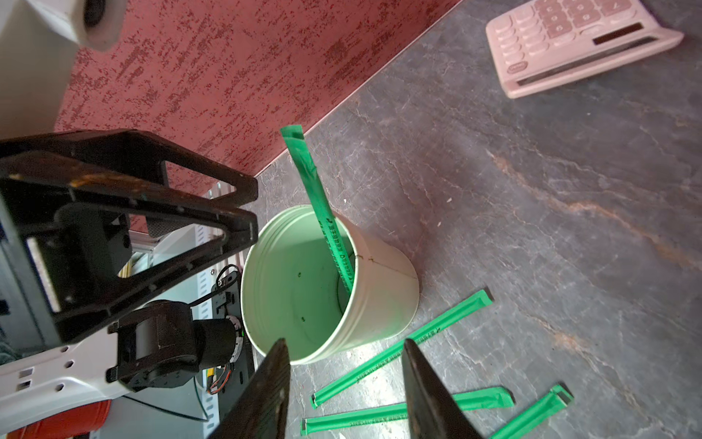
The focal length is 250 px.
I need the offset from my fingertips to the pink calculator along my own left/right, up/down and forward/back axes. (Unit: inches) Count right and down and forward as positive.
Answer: [+8.4, -4.9, +9.4]
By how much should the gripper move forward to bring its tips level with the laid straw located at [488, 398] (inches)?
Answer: 2.7
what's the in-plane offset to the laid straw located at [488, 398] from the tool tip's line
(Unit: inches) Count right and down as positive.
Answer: [+5.0, +5.9]
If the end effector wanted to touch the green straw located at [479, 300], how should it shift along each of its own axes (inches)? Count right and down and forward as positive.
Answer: [+5.1, +3.6, +4.8]
